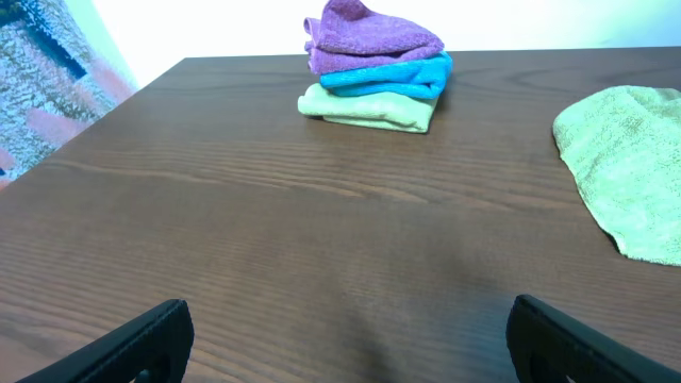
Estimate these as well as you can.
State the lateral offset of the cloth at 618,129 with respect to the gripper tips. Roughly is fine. Right 9 inches
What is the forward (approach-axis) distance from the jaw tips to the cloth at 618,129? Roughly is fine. 9 inches
